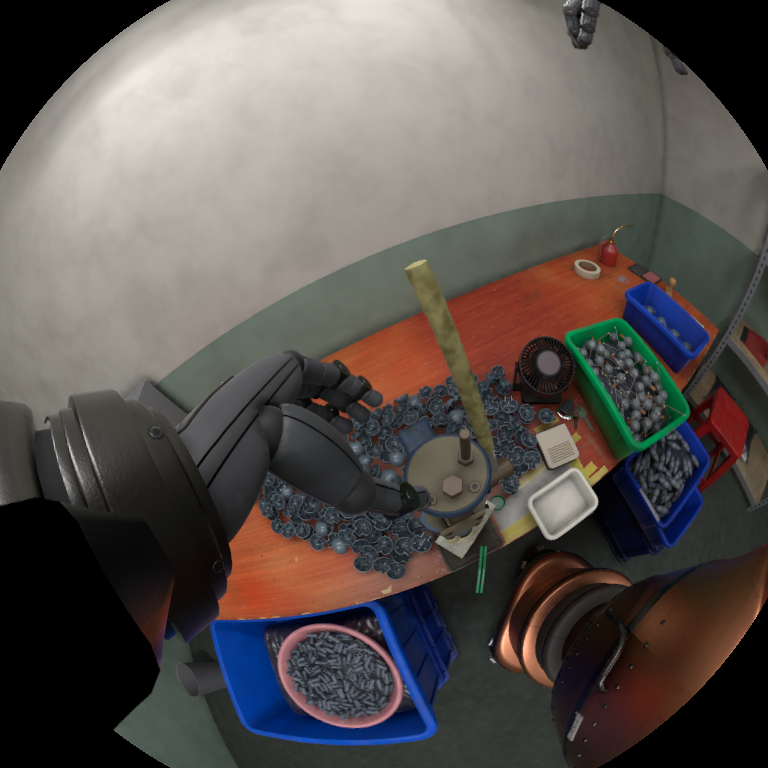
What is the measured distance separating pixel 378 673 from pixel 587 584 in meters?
0.584

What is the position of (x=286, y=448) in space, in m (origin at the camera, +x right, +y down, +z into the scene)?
(-0.029, 0.019, 0.073)

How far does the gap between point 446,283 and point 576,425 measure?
0.584m

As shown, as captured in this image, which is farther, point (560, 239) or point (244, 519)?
point (560, 239)

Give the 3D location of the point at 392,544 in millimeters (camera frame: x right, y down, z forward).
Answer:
(16, 298, 431)

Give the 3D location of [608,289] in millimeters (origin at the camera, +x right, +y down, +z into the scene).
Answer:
(815, -343, 674)

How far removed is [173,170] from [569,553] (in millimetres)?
1616

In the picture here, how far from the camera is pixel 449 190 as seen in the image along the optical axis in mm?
586

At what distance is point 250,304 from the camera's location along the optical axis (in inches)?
25.44

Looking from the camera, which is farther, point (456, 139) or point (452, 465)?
point (456, 139)

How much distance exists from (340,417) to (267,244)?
1.926 ft

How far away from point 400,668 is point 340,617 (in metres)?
0.253

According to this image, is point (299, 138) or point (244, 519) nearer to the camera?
point (244, 519)

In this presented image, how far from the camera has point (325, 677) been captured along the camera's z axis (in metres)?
0.351

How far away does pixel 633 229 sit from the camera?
0.841 meters

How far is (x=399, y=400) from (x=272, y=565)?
0.510 meters

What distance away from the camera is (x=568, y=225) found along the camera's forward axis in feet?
2.479

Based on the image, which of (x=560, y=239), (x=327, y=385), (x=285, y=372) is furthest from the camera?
(x=560, y=239)

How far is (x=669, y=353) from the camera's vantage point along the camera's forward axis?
1.397 feet

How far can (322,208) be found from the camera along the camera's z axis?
1.761ft

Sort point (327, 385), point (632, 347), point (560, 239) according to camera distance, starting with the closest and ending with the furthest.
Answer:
point (327, 385) < point (632, 347) < point (560, 239)

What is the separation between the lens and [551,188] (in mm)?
627

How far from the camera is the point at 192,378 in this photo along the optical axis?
721 millimetres
